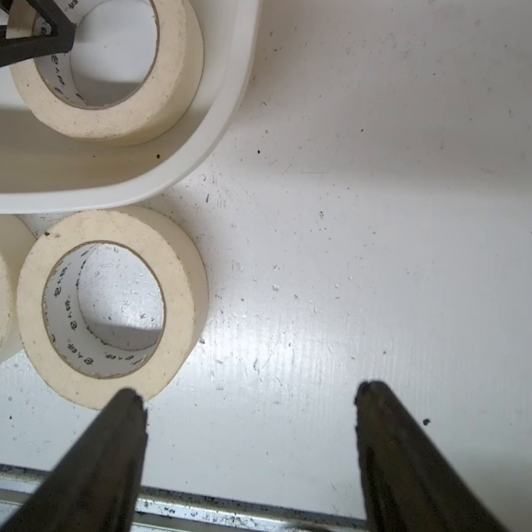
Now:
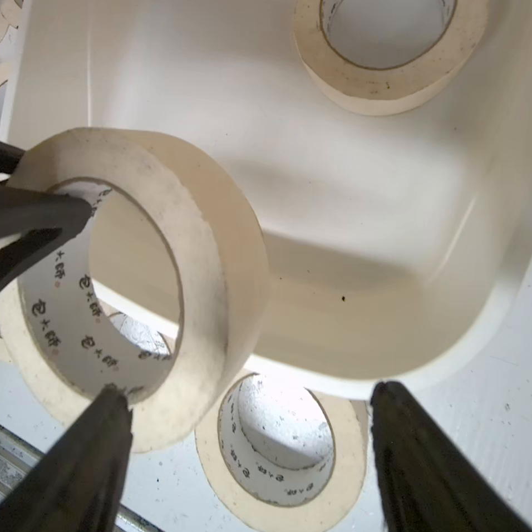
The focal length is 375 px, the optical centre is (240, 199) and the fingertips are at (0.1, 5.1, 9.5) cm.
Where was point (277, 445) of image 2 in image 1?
[126, 330]
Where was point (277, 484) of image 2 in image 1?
[125, 362]
